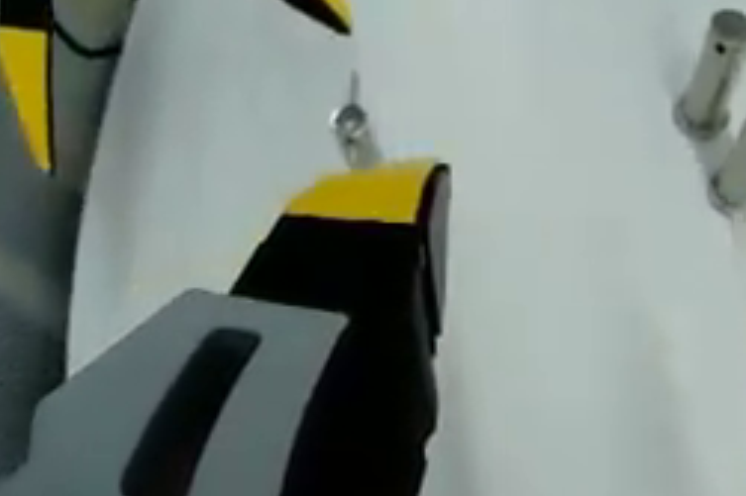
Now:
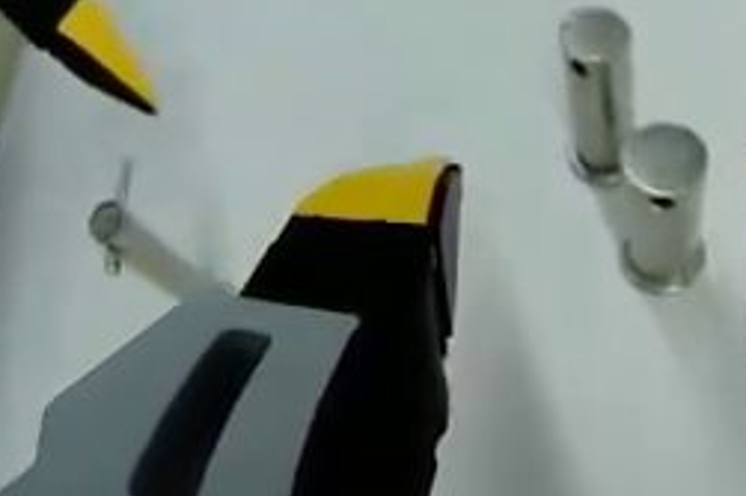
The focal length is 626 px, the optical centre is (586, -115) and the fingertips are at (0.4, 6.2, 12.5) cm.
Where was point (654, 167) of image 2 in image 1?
out of view
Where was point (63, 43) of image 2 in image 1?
out of view
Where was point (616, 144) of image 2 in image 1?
[718, 108]
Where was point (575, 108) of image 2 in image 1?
[697, 79]
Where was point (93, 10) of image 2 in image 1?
out of view
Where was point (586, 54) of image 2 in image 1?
[726, 40]
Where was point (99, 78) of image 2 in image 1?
[306, 2]
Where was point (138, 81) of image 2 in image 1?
[342, 8]
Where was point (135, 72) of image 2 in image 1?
[340, 1]
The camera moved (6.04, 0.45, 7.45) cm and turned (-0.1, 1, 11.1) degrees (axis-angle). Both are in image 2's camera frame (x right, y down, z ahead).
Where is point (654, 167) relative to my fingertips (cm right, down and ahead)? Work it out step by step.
Match in image 1: out of view, so can't triangulate
Depth by eye: about 12.5 cm
Right of the camera: about 1.5 cm
Down from the camera: about 6.1 cm
From the fingertips = (right, down, depth) - fingertips = (1.5, 6.1, 12.5) - (0.4, 6.2, 12.5) = (1.1, -0.1, 0.0) cm
Would closing now pinch that exact spot? yes
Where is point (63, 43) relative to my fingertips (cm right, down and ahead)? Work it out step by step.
Match in image 1: out of view, so can't triangulate
Depth by eye: about 16.1 cm
Right of the camera: about -18.9 cm
Down from the camera: about 5.7 cm
From the fingertips = (right, down, depth) - fingertips = (-18.9, 5.7, 16.1) - (0.4, 6.2, 12.5) = (-19.3, -0.5, 3.6) cm
Would closing now pinch that exact spot? no
